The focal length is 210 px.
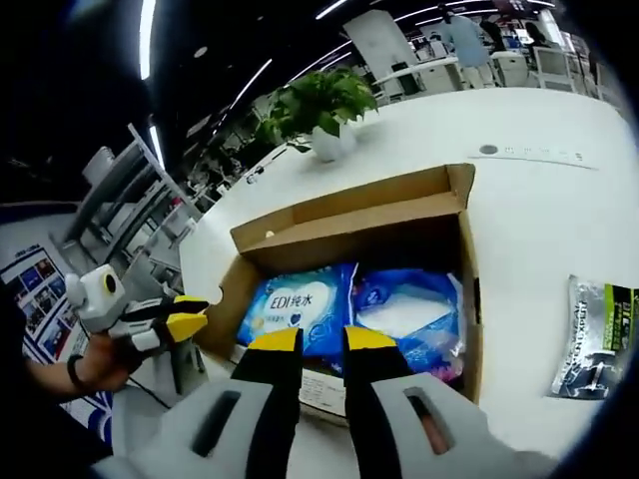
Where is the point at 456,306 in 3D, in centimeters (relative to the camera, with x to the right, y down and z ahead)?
(10.4, 5.4, 13.0)

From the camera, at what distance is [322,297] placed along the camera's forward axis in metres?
0.216

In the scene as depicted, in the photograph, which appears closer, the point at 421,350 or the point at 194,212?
the point at 421,350

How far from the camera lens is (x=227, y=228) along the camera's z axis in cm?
76.7

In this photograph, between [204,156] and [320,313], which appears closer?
[320,313]

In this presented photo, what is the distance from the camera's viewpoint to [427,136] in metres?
0.439

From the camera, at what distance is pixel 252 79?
3989 mm

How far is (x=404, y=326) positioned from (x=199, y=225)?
1.450m

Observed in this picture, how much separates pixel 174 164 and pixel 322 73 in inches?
223.79

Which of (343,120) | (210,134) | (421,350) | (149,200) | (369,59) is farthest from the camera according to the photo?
(210,134)

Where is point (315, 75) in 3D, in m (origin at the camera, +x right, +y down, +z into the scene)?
(-0.014, -0.422, 0.435)

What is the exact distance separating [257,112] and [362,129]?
17.417 feet

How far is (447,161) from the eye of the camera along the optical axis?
0.328 metres

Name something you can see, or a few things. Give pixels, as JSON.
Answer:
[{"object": "flat silvery foil sachet", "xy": [597, 337]}, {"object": "table", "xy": [519, 215]}]

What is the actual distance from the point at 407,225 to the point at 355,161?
42.8cm

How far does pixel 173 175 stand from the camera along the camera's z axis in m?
4.395

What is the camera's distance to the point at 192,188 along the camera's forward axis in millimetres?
4655

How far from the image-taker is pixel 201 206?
15.156 feet
